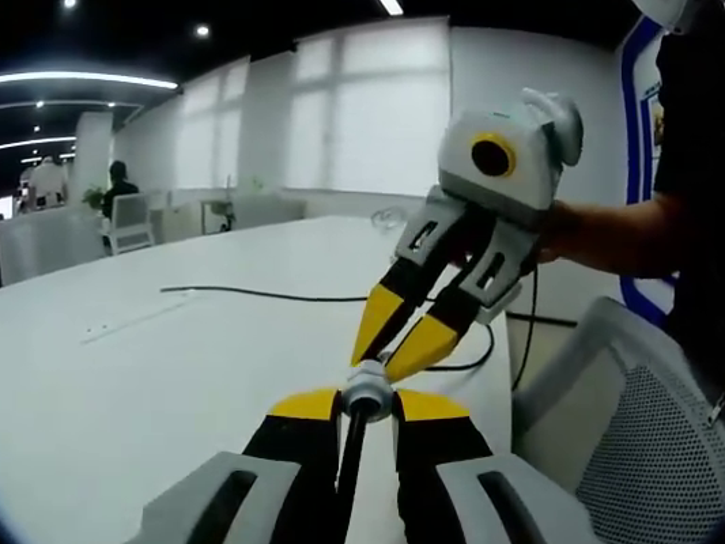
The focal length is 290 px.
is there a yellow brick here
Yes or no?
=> no
Locate the gland with one point.
=> x=369, y=392
